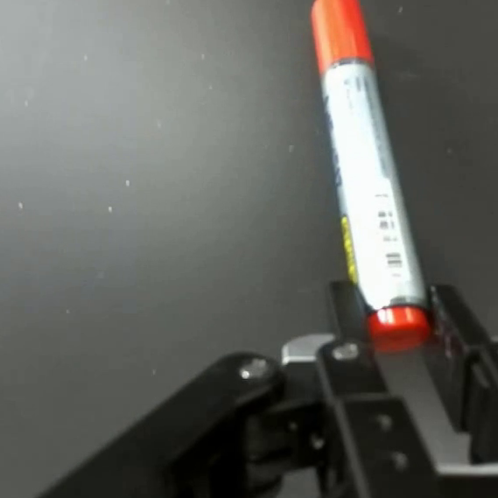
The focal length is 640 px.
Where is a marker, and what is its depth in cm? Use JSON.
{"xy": [374, 171], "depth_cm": 17.7}
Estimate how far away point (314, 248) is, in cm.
22.5
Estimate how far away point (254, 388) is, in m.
0.114
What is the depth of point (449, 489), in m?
0.089
